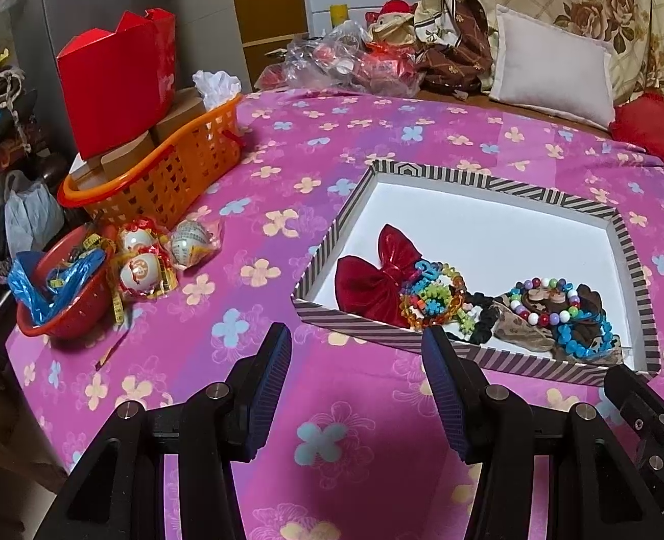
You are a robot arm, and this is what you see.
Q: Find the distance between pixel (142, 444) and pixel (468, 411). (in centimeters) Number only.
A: 8.5
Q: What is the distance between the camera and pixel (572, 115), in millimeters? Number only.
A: 598
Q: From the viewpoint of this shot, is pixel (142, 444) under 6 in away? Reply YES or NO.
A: YES
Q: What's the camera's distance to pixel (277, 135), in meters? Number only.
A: 0.552
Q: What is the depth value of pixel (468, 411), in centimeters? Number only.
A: 7.1
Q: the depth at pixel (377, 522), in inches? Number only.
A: 6.2
